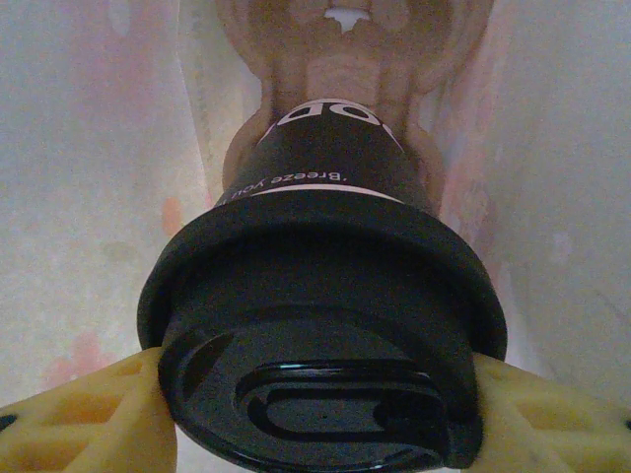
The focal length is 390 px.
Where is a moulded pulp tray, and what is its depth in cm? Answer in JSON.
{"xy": [345, 50], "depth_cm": 17.2}
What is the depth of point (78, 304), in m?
0.286
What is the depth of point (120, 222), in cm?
25.1
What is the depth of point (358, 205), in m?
0.077
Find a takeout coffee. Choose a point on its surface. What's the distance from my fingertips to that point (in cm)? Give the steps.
Where the fingertips would meet: pixel (319, 375), depth ≈ 9.4 cm
Takeout coffee: pixel (325, 297), depth ≈ 6.7 cm
Forward = object depth - fingertip depth = 6.7 - 9.4 = -2.7 cm
Right of the fingertips ≈ 0.1 cm
Down from the fingertips ≈ -2.3 cm
Total distance = sqrt(forward^2 + right^2 + down^2) = sqrt((-2.7)^2 + 0.1^2 + (-2.3)^2) = 3.5 cm
